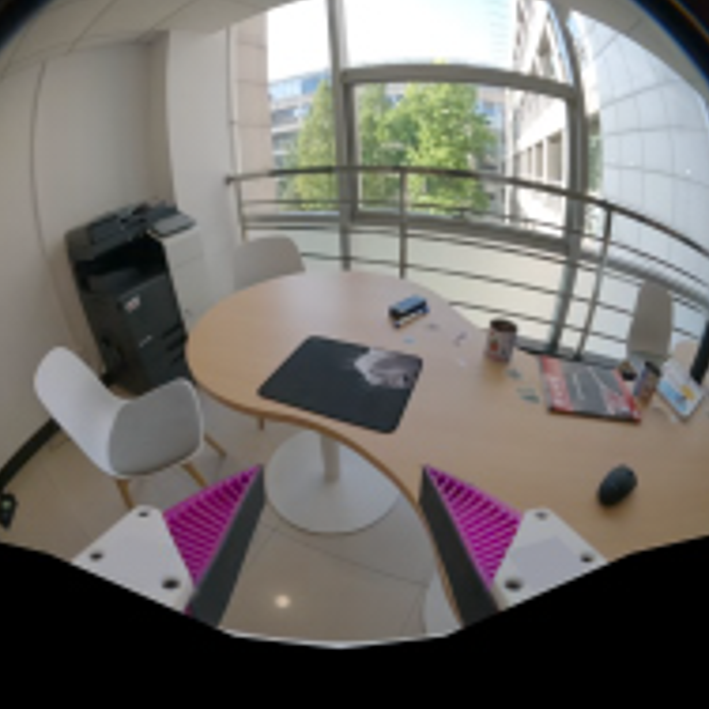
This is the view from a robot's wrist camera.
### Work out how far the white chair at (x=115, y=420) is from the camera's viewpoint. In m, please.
Somewhere near 0.981 meters.

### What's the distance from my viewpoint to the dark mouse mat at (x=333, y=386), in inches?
Roughly 26.7 inches from the viewpoint.

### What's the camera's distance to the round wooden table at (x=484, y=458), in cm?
It's 51.1 centimeters away.

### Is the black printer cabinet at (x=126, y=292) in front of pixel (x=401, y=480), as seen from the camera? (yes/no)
No

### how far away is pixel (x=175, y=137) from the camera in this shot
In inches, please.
Pixel (x=175, y=137) sits about 62.7 inches away.

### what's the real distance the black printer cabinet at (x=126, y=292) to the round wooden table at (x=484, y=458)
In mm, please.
Roughly 1582 millimeters.

